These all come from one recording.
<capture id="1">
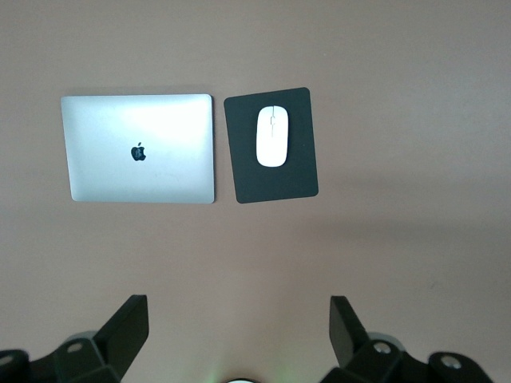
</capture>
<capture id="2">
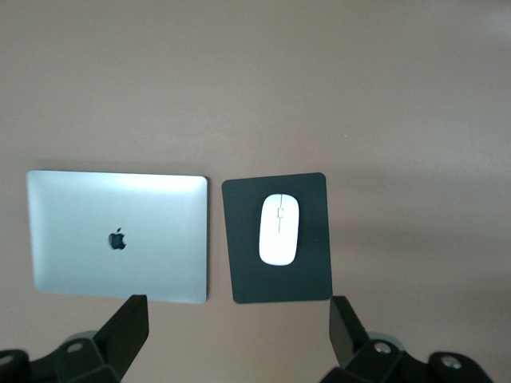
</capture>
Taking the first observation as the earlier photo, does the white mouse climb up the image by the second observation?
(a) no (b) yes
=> a
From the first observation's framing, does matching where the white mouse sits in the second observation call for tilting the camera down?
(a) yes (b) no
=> b
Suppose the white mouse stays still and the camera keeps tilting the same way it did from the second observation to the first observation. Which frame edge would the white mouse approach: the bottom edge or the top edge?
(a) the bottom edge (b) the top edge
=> b
